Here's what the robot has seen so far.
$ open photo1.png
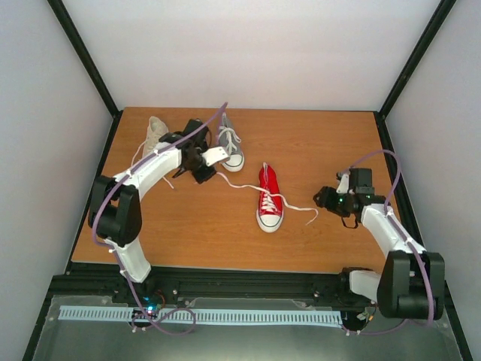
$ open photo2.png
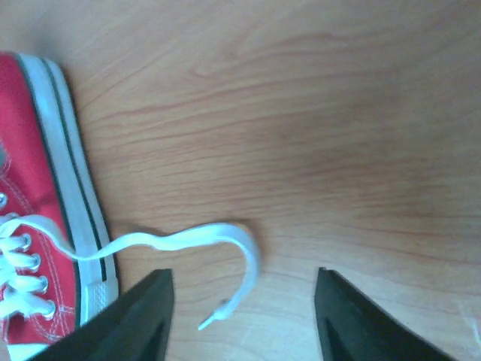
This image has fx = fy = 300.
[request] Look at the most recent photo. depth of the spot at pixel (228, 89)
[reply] Approximately 15.3 cm
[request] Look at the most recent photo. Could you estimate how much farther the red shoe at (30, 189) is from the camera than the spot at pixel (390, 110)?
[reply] Approximately 7.9 cm
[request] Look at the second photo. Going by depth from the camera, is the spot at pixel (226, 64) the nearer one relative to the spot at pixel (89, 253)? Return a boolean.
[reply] True
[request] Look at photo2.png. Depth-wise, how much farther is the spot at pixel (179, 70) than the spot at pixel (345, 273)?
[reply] Approximately 4.0 cm
